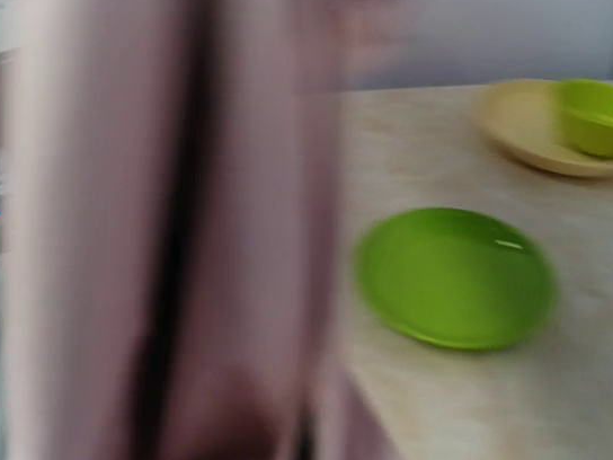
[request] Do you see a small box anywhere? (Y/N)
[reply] N
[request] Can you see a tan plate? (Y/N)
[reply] Y
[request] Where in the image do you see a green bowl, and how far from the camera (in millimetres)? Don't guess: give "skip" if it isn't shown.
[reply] 606,114, 600 millimetres
